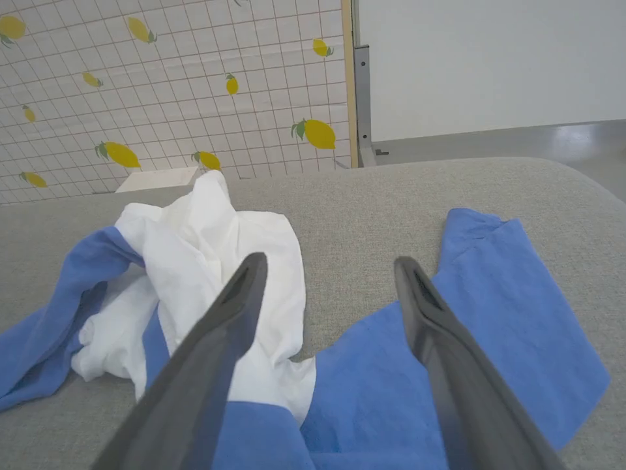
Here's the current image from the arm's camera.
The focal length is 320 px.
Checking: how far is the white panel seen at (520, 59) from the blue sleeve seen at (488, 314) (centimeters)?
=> About 94.4 cm, straight-line.
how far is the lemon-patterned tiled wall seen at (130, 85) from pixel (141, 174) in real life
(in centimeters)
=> 26.8 cm
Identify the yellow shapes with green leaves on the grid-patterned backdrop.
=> They are printed lemons.
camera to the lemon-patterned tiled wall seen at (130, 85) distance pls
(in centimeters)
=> Maybe 82.4 cm.
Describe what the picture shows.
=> A gripper with two dark fingers is held over a crumpled blue and white piece of fabric on a gray surface, with a lemon-patterned grid backdrop and a plain white panel behind it.
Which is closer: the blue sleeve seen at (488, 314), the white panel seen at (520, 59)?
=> The nearer one is the blue sleeve.
